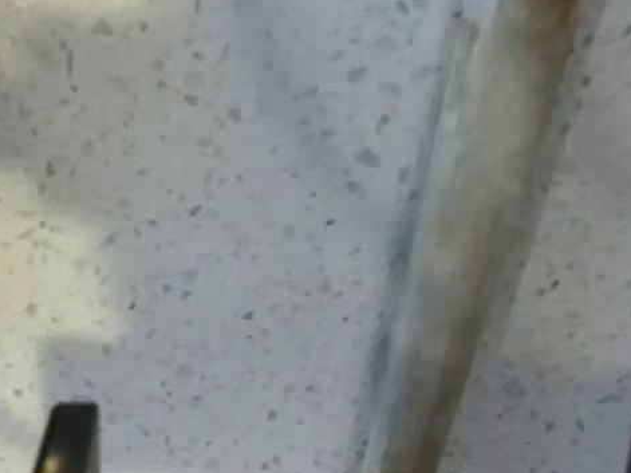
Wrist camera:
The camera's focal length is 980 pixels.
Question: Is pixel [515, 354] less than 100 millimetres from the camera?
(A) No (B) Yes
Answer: A

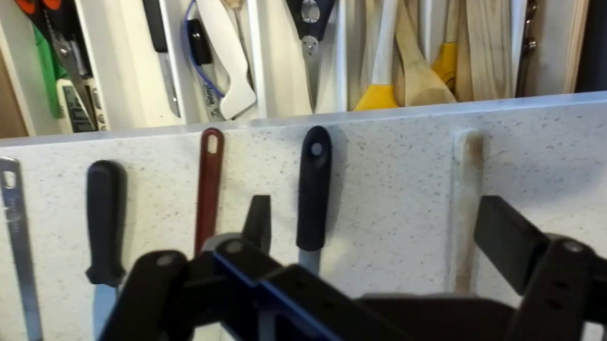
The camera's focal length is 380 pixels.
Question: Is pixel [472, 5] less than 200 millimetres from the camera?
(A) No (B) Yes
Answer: A

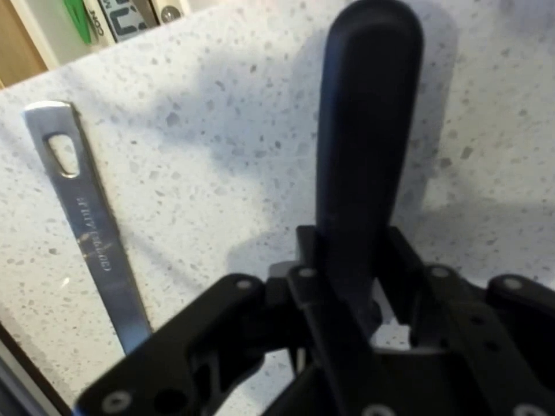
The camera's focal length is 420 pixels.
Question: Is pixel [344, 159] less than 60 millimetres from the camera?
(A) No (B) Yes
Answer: A

